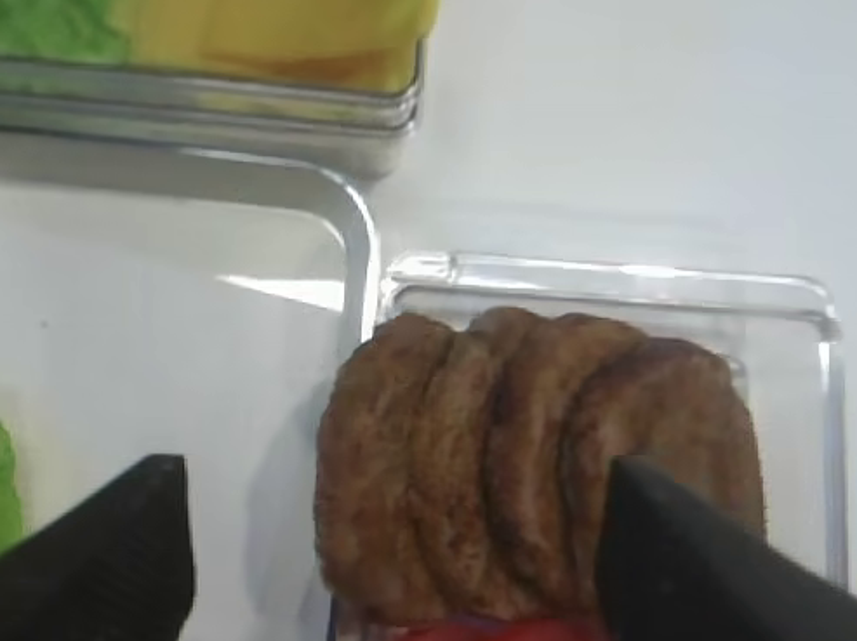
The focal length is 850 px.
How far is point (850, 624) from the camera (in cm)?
7.5
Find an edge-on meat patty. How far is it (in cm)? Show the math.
Location: (367, 549)
Edge pixels: (379, 619), (385, 323)
Apparent size = sqrt((385 - 379)^2 + (619 - 323)^2) = 296 px
Real size ≈ 7.7 cm
Distance = focal length * real size / apparent size = 850 * 7.7 / 296 = 22.1 cm
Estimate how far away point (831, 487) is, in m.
0.290
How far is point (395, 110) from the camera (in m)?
0.248
